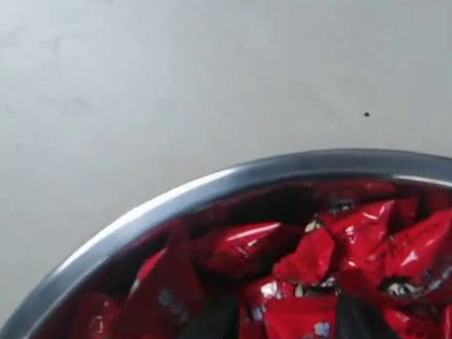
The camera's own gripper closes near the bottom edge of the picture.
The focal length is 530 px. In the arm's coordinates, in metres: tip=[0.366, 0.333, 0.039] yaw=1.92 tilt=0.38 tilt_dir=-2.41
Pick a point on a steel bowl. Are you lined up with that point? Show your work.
Steel bowl: pixel (278, 186)
Spot straight below the gripper: (302, 302)
Offset right in the picture ≈ -0.006 m
Offset up in the picture ≈ 0.033 m
Picture right, in the arm's axes = (cos(yaw), sin(yaw)) = (cos(1.92), sin(1.92)) = (-0.342, 0.940)
Picture up, in the arm's axes = (-sin(yaw), cos(yaw)) = (-0.940, -0.342)
Move = offset right × picture right + offset up × picture up = -0.006 × (-0.342, 0.940) + 0.033 × (-0.940, -0.342) = (-0.029, -0.017) m
Goal = tip + move = (0.366, 0.333) + (-0.029, -0.017) = (0.337, 0.316) m
Distance to move = √((-0.029)² + (-0.017)²) = 0.034 m
Lined up (within 0.02 m)? 0.034 ≥ 0.02, so no
